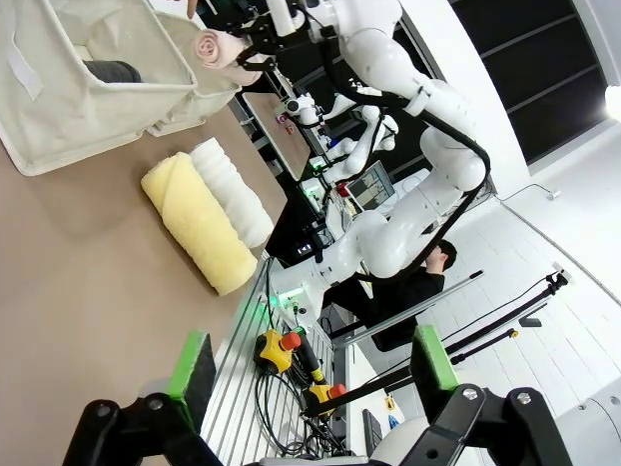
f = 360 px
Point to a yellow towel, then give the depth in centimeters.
column 200, row 221, 49 cm
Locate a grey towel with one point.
column 114, row 72
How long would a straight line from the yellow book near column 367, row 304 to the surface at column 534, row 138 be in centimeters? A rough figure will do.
yellow book not found
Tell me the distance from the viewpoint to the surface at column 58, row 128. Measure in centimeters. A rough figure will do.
approx. 28 cm
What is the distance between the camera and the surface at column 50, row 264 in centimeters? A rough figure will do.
approx. 29 cm
